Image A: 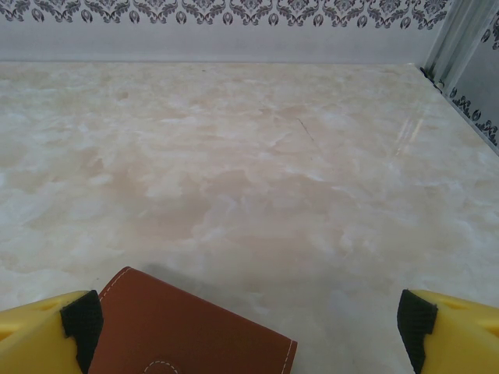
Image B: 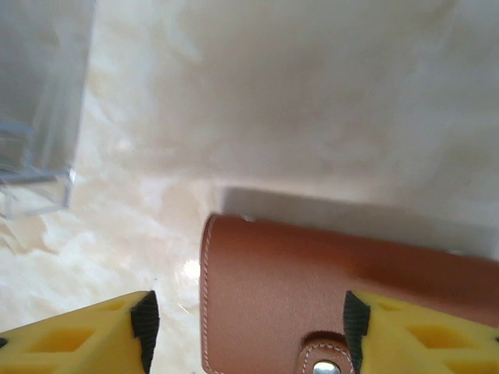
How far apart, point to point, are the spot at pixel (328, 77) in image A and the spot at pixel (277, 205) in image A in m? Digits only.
0.226

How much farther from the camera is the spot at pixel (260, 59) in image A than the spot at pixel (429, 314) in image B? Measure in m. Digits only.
0.353

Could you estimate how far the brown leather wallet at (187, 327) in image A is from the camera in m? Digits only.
0.154

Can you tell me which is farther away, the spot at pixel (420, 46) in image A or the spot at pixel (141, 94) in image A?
spot at pixel (420, 46) in image A

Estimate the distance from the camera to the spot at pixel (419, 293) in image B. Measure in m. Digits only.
0.098

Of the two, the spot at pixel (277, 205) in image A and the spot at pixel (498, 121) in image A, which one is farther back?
spot at pixel (498, 121) in image A

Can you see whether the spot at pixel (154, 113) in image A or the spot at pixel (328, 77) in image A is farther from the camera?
spot at pixel (328, 77) in image A

